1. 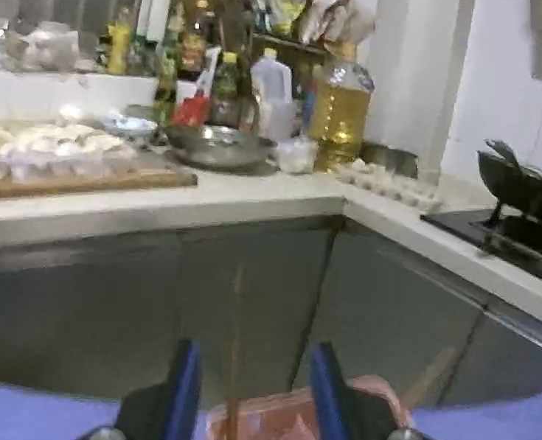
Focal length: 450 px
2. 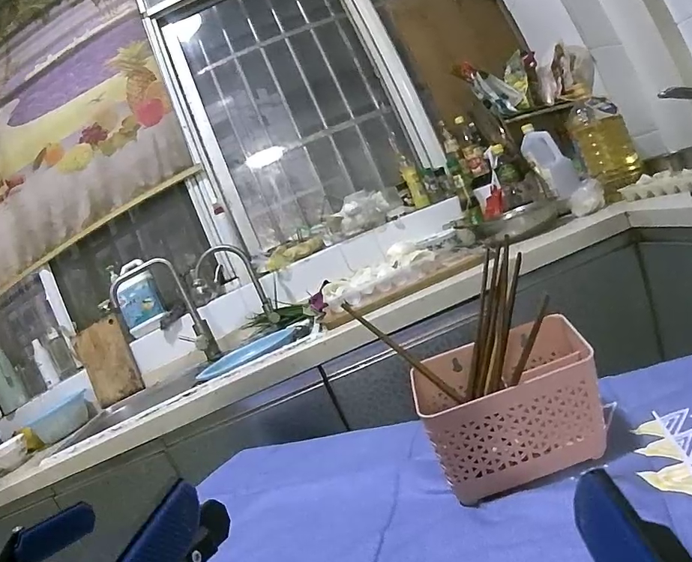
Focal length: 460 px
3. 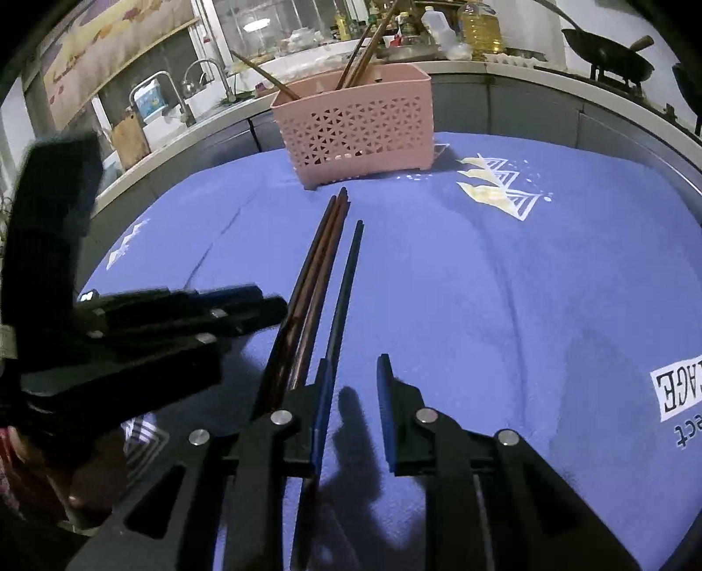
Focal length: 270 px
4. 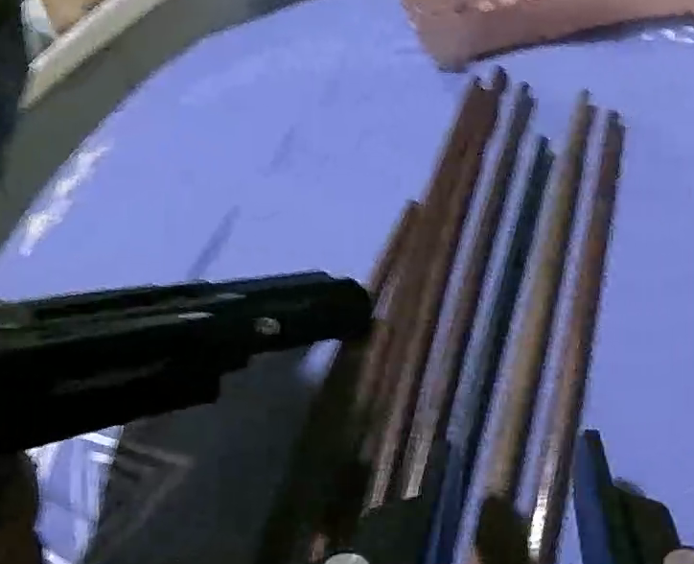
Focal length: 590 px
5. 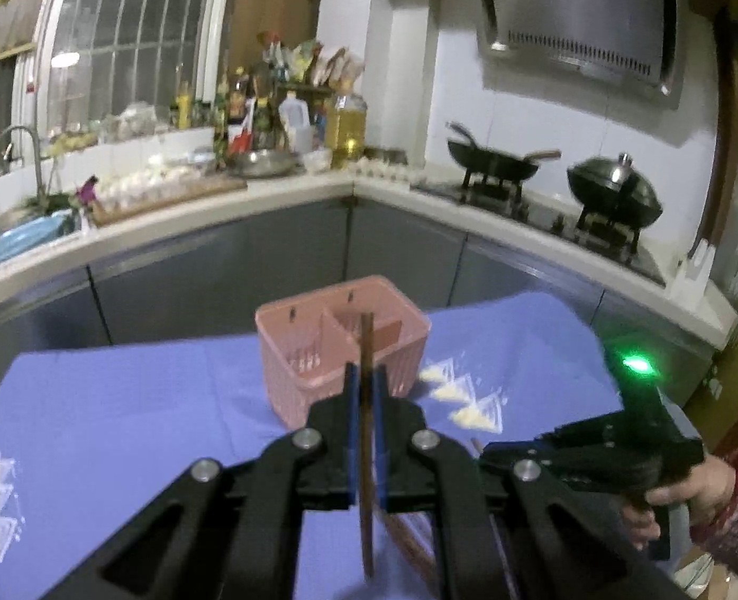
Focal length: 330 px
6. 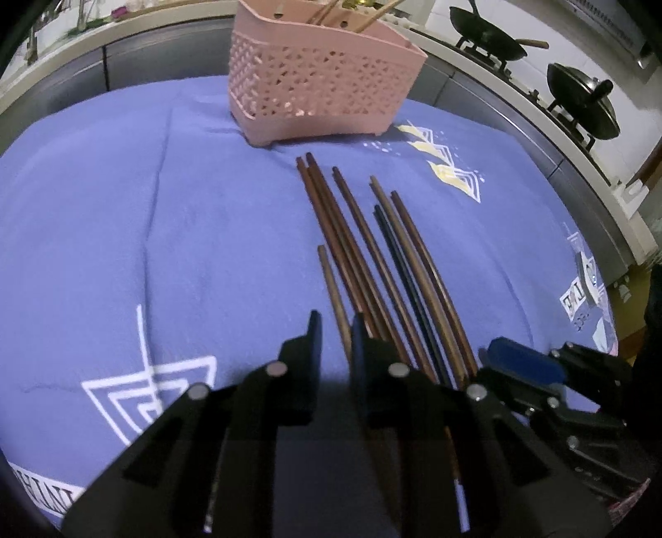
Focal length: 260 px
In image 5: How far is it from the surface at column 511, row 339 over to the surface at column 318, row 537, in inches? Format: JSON {"answer_in": 17}
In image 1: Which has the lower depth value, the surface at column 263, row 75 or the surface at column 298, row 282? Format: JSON {"answer": "surface at column 298, row 282"}
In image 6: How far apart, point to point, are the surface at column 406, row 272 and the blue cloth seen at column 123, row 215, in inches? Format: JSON {"answer_in": 7}
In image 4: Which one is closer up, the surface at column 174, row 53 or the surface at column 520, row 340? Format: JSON {"answer": "surface at column 520, row 340"}
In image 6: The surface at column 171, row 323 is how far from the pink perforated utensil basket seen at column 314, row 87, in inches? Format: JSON {"answer_in": 7}
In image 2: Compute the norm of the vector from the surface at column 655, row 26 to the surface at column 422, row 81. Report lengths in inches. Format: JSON {"answer_in": 32}
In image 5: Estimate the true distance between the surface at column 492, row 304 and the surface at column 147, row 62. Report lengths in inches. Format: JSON {"answer_in": 58}
